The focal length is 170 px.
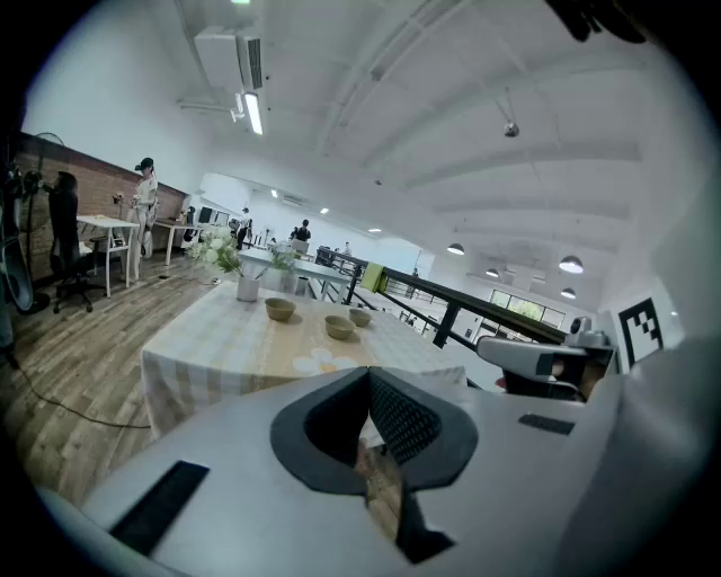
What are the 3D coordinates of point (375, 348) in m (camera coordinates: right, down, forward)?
(0.042, 0.216, 0.571)

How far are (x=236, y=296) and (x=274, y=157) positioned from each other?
4403 mm

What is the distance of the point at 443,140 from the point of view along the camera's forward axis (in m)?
2.361

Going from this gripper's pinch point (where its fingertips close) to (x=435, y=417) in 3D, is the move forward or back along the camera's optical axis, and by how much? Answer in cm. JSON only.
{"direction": "back", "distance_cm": 5.8}

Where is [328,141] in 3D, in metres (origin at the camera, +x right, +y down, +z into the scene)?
(-0.782, -3.228, 3.044)

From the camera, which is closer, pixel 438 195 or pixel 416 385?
pixel 416 385

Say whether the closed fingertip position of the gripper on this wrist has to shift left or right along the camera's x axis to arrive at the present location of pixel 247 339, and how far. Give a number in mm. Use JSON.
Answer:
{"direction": "left", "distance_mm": 305}

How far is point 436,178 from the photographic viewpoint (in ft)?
11.618

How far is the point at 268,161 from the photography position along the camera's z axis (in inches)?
125.66

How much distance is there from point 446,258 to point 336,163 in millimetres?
4607

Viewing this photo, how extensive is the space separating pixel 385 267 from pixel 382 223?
344.1 cm

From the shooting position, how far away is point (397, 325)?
90.1 centimetres

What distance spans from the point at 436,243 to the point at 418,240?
0.749m

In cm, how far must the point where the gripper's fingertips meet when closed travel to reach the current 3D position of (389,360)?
45.3

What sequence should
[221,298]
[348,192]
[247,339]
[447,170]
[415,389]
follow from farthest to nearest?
[348,192]
[447,170]
[221,298]
[247,339]
[415,389]

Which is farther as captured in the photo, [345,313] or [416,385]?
[345,313]

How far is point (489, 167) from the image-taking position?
2.521 meters

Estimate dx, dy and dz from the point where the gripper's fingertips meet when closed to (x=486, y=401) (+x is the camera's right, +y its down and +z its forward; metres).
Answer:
(0.045, -0.003, -0.054)

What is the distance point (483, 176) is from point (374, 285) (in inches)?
144.42

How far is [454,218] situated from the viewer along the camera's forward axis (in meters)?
5.006

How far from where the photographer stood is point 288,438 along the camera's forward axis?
0.042m

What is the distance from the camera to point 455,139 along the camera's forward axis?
2229mm

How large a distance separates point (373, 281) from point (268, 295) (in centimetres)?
102.2

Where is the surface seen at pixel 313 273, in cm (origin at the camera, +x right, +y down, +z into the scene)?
(-51.6, -14.2, 171.0)

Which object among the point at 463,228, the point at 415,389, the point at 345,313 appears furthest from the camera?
the point at 463,228

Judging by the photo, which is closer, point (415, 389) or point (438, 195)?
point (415, 389)

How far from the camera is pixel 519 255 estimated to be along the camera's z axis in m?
4.782
